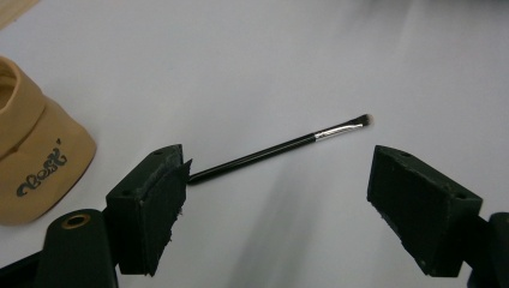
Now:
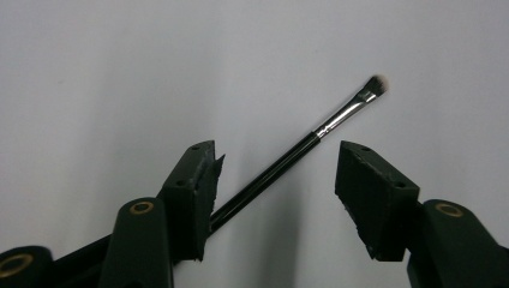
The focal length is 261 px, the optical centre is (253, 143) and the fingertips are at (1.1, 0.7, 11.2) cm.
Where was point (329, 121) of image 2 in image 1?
[327, 130]
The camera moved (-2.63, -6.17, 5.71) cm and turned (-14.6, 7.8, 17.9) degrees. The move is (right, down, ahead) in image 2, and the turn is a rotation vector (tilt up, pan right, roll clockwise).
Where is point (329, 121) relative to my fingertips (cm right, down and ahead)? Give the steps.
Match in image 1: (327, 130)
Lens distortion: small
With the camera's turn undone = (327, 130) rotated by (14.6, -7.8, -17.9) degrees = (275, 46)
Disparity in y = 46 − 121 = -75 px
Pixels from centre = 46 − 143 = -97 px
Depth = (focal length × move down − pixels from centre × move ahead) ÷ disparity = (261 × (-6.17) − (-97) × 5.71) ÷ (-75) = (-1610.37 − (-553.87)) ÷ (-75) = -1056.5 ÷ (-75) = 14.1 cm
Right of the camera = (x − centre x) × depth ÷ focal length = (329 − 253) × 14.1 ÷ 261 = 4.1 cm
Down from the camera = (y − centre y) × depth ÷ focal length = (121 − 143) × 14.1 ÷ 261 = -1.2 cm
Offset = (right, down, depth) − fingertips = (4.1, -1.2, 14.1) − (1.1, 0.7, 11.2) = (3.0, -1.9, 2.9) cm
Between the fingers? no
